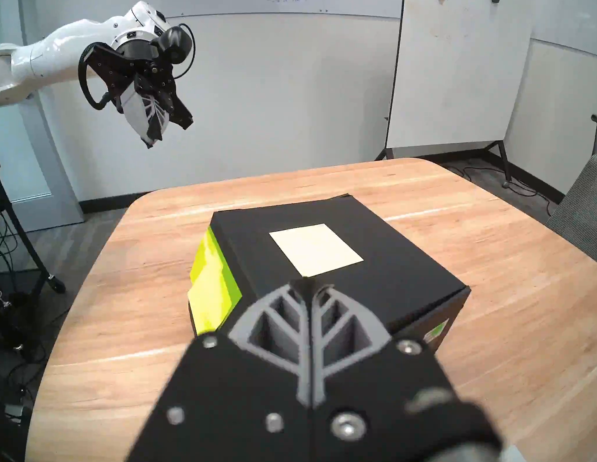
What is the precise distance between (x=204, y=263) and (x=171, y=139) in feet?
6.138

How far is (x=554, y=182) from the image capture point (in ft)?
6.668

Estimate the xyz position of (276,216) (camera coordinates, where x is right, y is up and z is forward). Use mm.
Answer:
(-28, 18, 353)

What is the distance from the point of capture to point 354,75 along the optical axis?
1.905 meters

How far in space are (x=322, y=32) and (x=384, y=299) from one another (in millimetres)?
1983

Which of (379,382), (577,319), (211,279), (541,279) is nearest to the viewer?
(379,382)

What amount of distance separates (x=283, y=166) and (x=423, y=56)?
4.181 feet

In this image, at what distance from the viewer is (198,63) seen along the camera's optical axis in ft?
5.406

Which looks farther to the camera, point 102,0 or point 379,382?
point 102,0

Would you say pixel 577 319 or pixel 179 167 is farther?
pixel 179 167

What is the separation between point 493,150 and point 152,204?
3068 mm

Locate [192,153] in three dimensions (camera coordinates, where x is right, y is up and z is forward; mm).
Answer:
(-774, 557, 1996)

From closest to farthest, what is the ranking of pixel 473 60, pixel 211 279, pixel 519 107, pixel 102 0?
pixel 211 279
pixel 102 0
pixel 473 60
pixel 519 107

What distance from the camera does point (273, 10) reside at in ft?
5.086

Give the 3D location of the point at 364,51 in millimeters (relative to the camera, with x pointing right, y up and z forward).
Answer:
(460, 1256, 1816)

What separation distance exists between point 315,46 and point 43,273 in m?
2.099

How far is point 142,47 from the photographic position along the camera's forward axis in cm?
30.8

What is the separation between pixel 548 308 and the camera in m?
0.431

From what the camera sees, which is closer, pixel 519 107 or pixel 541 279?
pixel 541 279

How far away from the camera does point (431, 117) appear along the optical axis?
6.518 ft

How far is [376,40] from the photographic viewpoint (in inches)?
70.19

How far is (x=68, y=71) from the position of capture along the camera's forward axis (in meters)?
0.371

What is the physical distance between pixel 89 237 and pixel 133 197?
0.435 m
